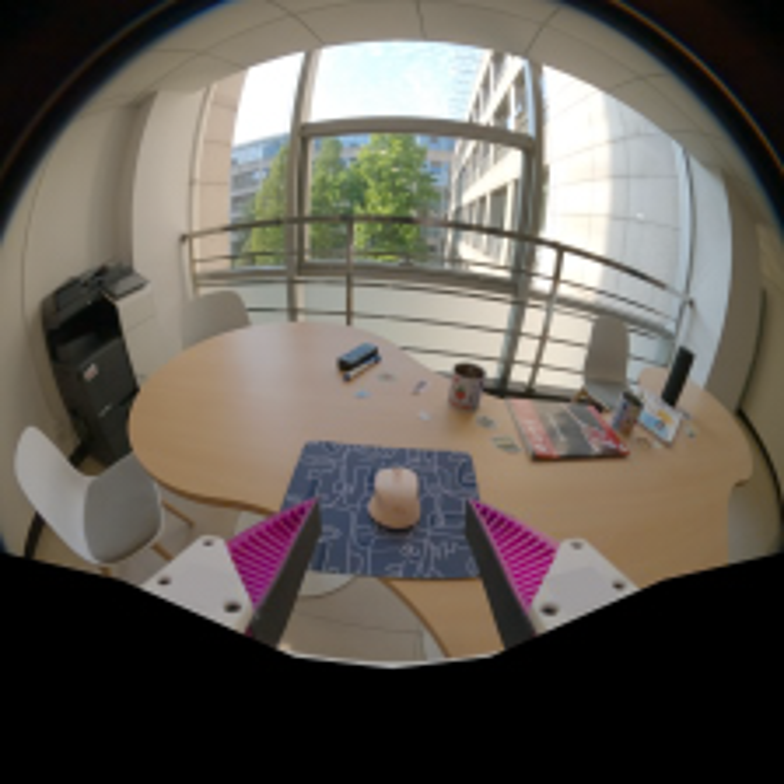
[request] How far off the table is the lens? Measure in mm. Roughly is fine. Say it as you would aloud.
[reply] three hundred eighty-one millimetres
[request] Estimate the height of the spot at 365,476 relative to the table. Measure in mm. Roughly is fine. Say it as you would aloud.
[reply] zero millimetres
